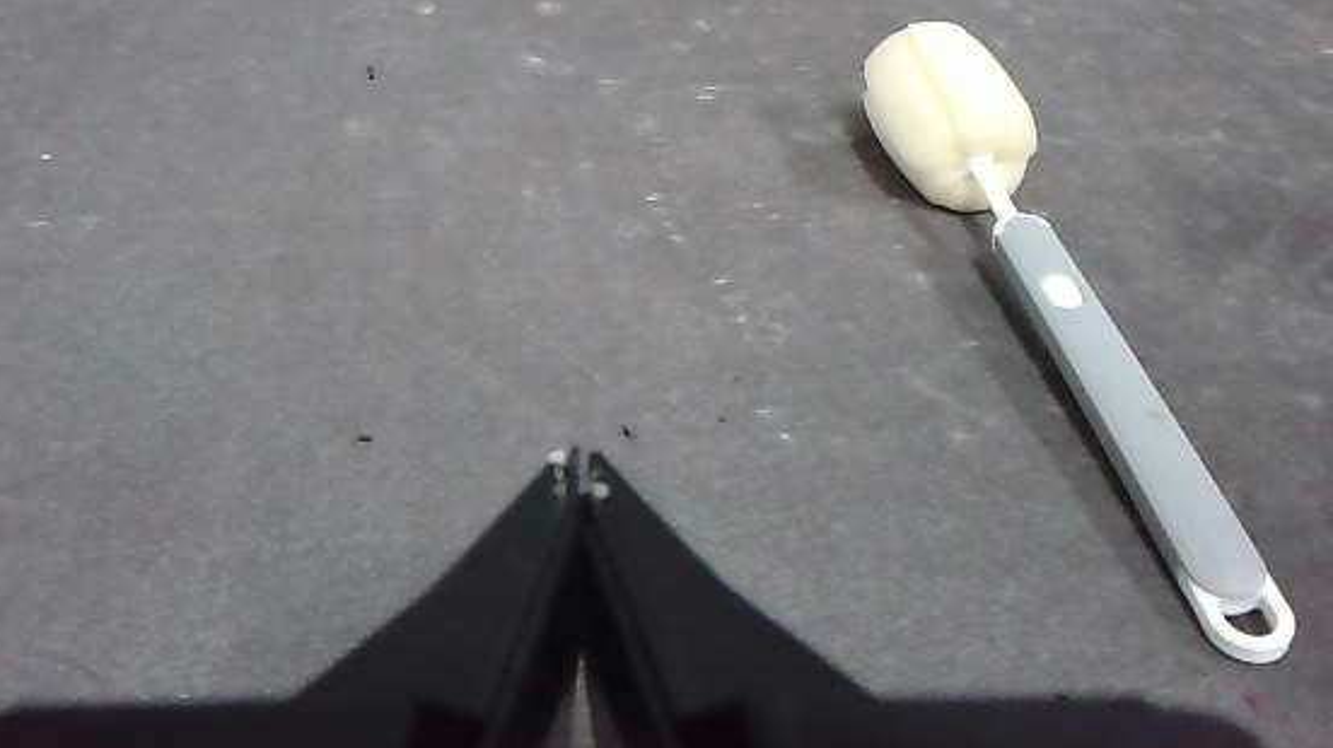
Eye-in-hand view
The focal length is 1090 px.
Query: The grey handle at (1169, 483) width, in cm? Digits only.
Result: 2.0
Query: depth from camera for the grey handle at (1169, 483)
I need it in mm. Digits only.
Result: 282
